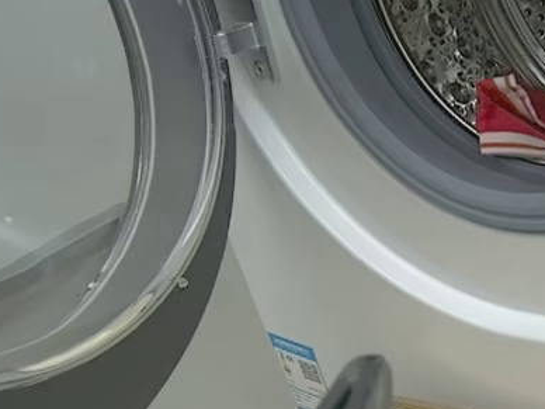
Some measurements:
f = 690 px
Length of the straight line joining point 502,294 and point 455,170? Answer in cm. 9.1 cm
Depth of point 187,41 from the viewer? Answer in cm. 50.2 cm
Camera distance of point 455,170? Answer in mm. 479 mm
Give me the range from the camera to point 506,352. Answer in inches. 18.2 in
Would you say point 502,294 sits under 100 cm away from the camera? Yes
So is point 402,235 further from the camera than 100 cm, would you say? No
